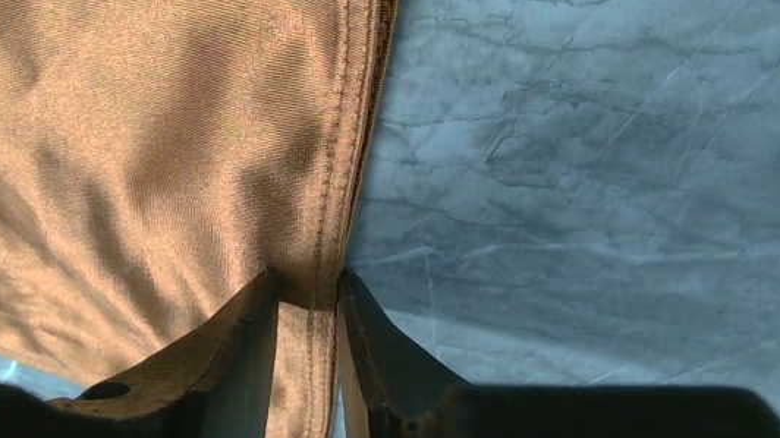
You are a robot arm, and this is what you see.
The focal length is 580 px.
find the forward offset of the cloth at (115,72) from the fingertips along the gripper's pointing direction
Use centimetres. Answer in a sentence.

The cloth at (115,72) is 2.7cm ahead.

